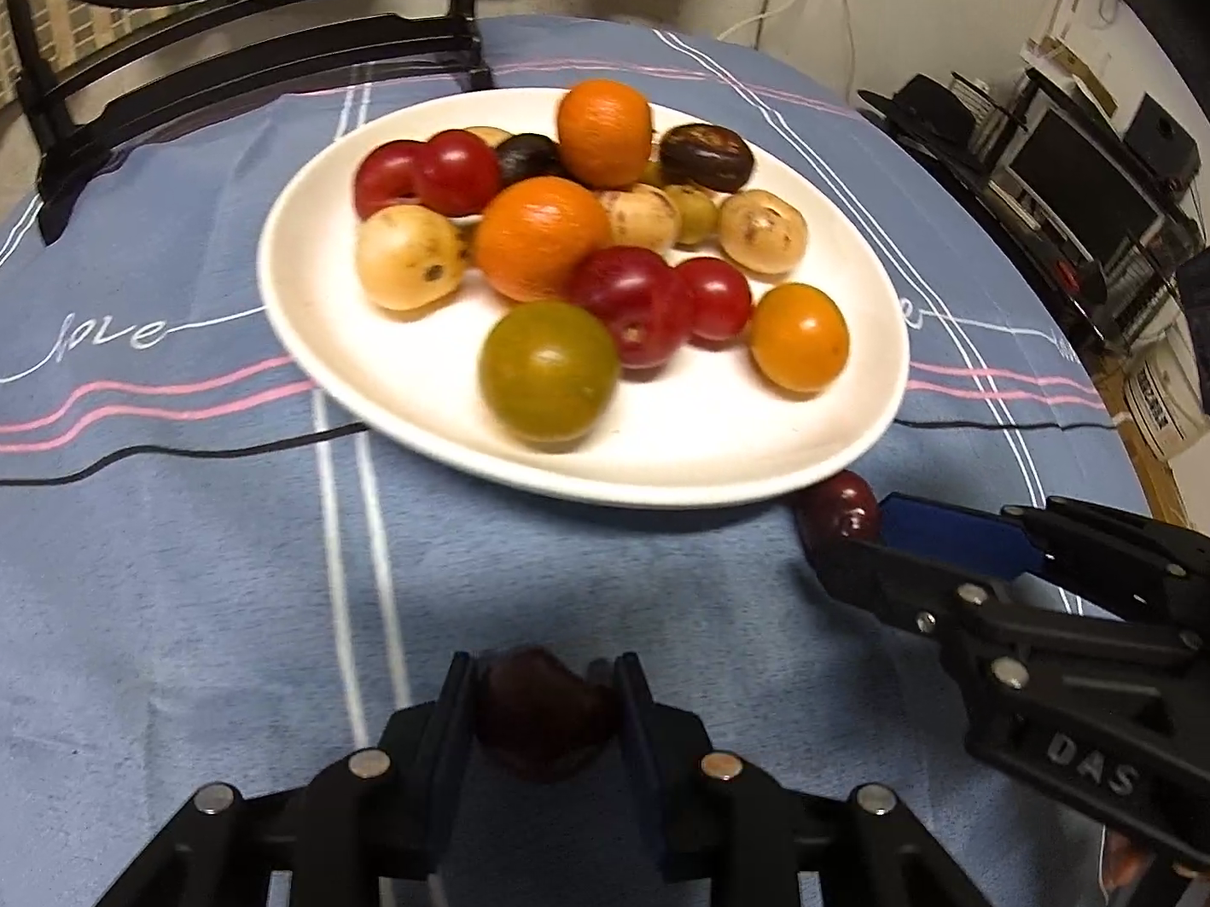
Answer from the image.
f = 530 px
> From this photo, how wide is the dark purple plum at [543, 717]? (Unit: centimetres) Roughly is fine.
About 3 cm.
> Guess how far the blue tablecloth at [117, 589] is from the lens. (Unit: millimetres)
Its depth is about 125 mm.
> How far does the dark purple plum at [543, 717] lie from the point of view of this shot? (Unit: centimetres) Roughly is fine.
It's roughly 10 cm from the lens.
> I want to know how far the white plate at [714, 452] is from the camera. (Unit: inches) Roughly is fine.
6 in.
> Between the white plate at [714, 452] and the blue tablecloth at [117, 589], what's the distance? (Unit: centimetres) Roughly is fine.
Roughly 19 cm in a straight line.
